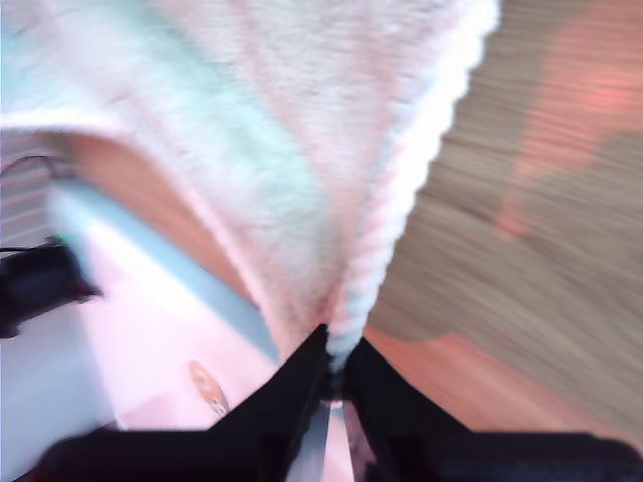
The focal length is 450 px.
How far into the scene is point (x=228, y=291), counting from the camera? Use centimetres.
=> 23.7 cm
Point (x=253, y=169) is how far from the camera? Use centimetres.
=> 16.5 cm
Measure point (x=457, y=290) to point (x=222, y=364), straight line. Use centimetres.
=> 19.0 cm
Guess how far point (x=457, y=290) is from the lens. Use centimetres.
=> 12.4 cm
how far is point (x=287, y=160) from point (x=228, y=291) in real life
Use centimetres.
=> 10.6 cm
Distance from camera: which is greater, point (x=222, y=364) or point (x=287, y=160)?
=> point (x=222, y=364)
